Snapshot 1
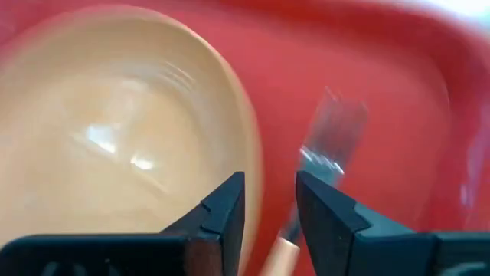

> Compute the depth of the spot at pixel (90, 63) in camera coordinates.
21.4 cm
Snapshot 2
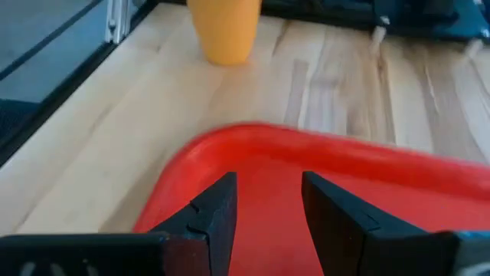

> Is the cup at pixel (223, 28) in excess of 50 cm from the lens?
nope
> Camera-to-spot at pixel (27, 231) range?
17.0 cm
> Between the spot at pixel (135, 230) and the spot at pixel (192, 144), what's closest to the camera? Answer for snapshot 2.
the spot at pixel (135, 230)
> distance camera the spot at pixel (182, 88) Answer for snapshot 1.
18.9 cm
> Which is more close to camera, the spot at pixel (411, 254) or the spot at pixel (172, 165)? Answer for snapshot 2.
the spot at pixel (411, 254)
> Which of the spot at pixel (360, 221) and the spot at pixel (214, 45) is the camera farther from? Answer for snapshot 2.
the spot at pixel (214, 45)
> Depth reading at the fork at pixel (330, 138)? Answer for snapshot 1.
16.9 cm
